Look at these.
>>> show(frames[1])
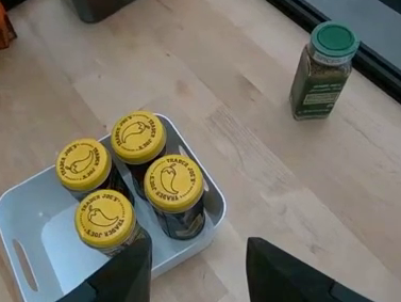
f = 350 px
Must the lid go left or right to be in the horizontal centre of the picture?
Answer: Right
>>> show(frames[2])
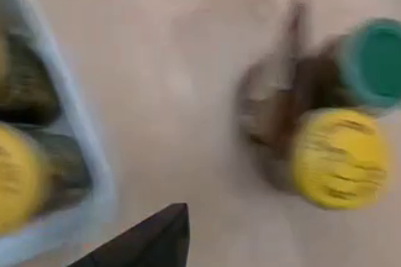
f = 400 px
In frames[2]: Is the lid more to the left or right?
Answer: Right
